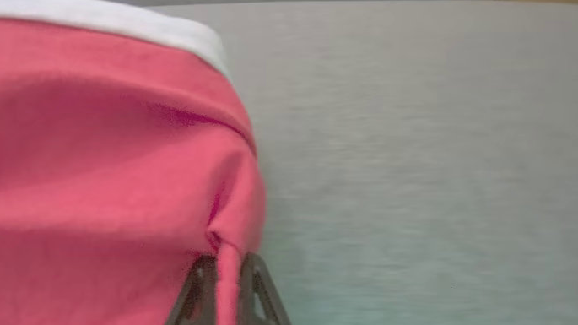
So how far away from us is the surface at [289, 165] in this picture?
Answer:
6.5 in from the camera.
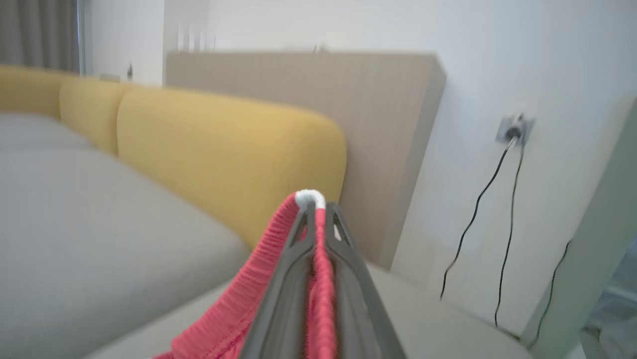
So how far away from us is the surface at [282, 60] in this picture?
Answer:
36.1 in from the camera.
